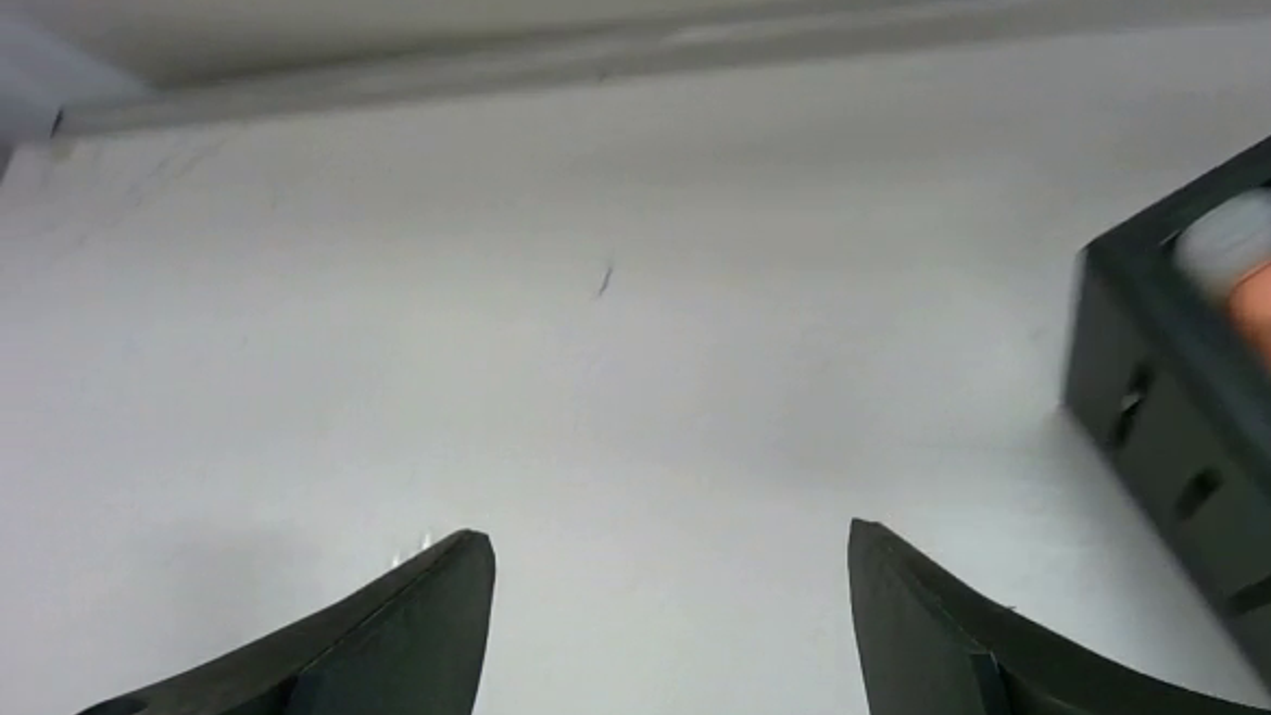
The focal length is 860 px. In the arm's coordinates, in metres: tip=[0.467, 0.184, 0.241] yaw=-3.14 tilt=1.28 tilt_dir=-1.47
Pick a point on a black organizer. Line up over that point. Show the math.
Black organizer: at (1219, 455)
Where the gripper would land: (867, 677)
Error right in the image ≈ 0.108 m
Error up in the image ≈ 0.035 m
Image right, in the arm's axes = (cos(yaw), sin(yaw)) = (cos(-3.14), sin(-3.14)) = (-1.000, -0.002)
Image up, in the arm's axes = (-sin(yaw), cos(yaw)) = (0.002, -1.000)
Move = error right * image right + error up * image up = 0.108 * (-1.000, -0.002) + 0.035 * (0.002, -1.000) = (-0.108, -0.035) m
Target = tip + move = (0.467, 0.184) + (-0.108, -0.035) = (0.359, 0.149) m
Distance to move = sqrt((-0.108)^2 + (-0.035)^2) = 0.114 m
Already lined up (within 0.02 m)? 0.114 >= 0.02, so no
